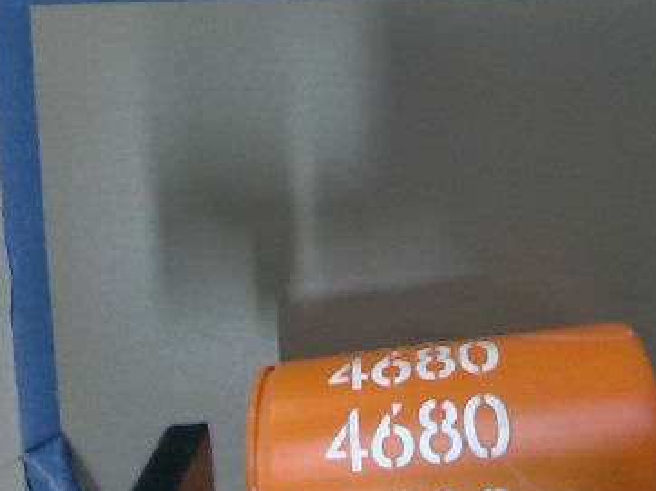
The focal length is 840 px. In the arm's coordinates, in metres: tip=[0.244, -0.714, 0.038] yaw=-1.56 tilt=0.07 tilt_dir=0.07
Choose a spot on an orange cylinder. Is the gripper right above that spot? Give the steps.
Orange cylinder: pixel (493, 452)
Spot straight below the gripper: (461, 438)
Error right in the picture: about 0.005 m
Error up in the picture: about 0.005 m
Picture right, in the arm's axes = (cos(yaw), sin(yaw)) = (cos(-1.56), sin(-1.56)) = (0.011, -1.000)
Picture up, in the arm's axes = (-sin(yaw), cos(yaw)) = (1.000, 0.011)
Move = error right * picture right + error up * picture up = 0.005 * (0.011, -1.000) + 0.005 * (1.000, 0.011) = (0.005, -0.005) m
New position = tip + move = (0.244, -0.714) + (0.005, -0.005) = (0.249, -0.719) m
Distance to move = sqrt(0.005^2 + (-0.005)^2) = 0.007 m
Lined up (within 0.02 m)? 0.007 < 0.02, so yes
